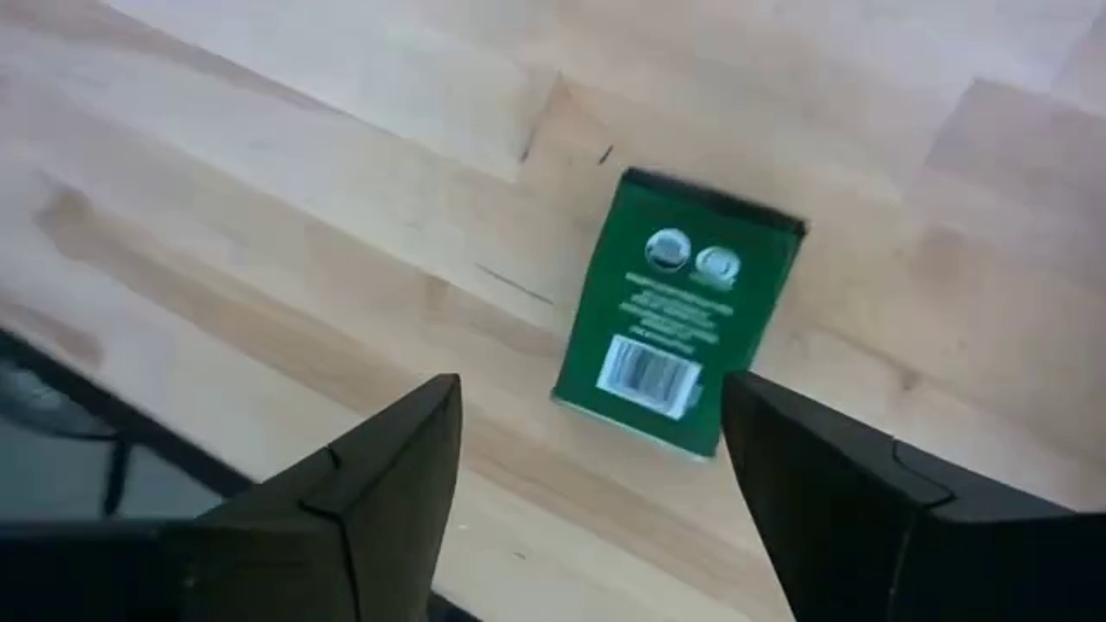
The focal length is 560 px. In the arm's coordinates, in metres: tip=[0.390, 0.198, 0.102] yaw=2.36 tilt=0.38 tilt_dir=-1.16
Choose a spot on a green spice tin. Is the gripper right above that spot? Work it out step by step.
Green spice tin: pixel (680, 315)
Where the gripper would land: (667, 318)
Error right in the picture: about 0.004 m
Error up in the picture: about 0.001 m
Picture right, in the arm's axes = (cos(yaw), sin(yaw)) = (cos(2.36), sin(2.36)) = (-0.710, 0.704)
Picture up, in the arm's axes = (-sin(yaw), cos(yaw)) = (-0.704, -0.710)
Move = error right * picture right + error up * picture up = 0.004 * (-0.710, 0.704) + 0.001 * (-0.704, -0.710) = (-0.004, 0.002) m
Target = tip + move = (0.390, 0.198) + (-0.004, 0.002) = (0.386, 0.200) m
Length of the move = sqrt((-0.004)^2 + 0.002^2) = 0.004 m
Lined up (within 0.02 m)? 0.004 < 0.02, so yes
